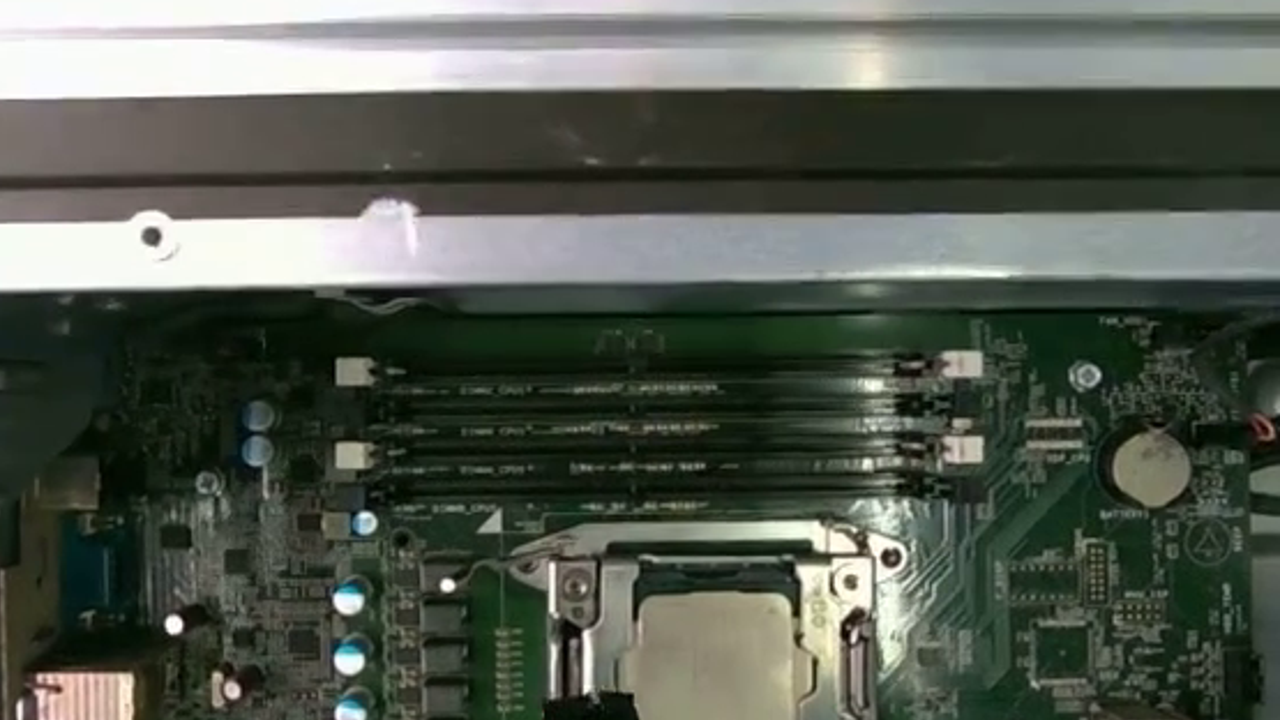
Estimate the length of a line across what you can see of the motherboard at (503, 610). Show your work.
True size ≈ 30.3 cm
Opposite edges: (71, 605), (1247, 620)
Apparent size = √((1247 − 71)² + (620 − 605)²) = 1176 px
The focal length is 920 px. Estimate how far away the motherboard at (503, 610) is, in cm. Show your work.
Depth = focal length × true size ÷ apparent size = 920 × 30.3 ÷ 1176 = 23.7 cm
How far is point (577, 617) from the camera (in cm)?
23.2
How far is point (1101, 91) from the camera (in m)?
0.087
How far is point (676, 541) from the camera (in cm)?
23.4
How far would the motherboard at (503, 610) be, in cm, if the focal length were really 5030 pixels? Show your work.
Depth = focal length × true size ÷ apparent size = 5030 × 30.3 ÷ 1176 = 129.6 cm
